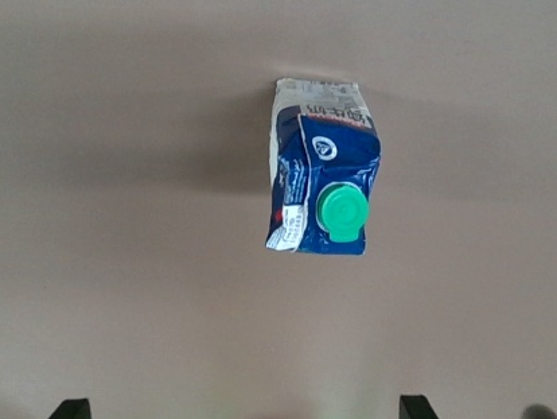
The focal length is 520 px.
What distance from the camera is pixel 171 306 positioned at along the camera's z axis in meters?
0.599

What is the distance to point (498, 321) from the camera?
599 millimetres

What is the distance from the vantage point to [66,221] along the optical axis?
1.822 feet

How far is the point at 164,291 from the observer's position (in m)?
0.590

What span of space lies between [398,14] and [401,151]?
0.129m

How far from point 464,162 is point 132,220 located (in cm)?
34.7

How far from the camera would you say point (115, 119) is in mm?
506

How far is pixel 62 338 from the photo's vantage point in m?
0.623

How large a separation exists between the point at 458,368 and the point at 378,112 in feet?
1.109

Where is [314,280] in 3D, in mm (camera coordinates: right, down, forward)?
(40, 79, 580)

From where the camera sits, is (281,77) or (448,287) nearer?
(281,77)

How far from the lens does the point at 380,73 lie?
0.483 metres

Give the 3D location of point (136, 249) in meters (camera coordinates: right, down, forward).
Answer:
(-0.155, 0.044, 0.568)

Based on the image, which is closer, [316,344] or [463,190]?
[463,190]

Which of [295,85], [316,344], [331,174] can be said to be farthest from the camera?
[316,344]

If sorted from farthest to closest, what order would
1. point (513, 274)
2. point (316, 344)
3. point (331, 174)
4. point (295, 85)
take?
1. point (316, 344)
2. point (513, 274)
3. point (295, 85)
4. point (331, 174)

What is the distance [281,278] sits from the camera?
58.0 cm

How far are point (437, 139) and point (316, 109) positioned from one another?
0.181 m

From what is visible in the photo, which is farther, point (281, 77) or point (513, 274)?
point (513, 274)

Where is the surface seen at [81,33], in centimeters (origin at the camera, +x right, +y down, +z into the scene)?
(-17.9, -16.0, 47.3)

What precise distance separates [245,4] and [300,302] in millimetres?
320

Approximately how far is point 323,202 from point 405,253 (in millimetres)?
271

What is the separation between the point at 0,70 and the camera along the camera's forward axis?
1.602ft
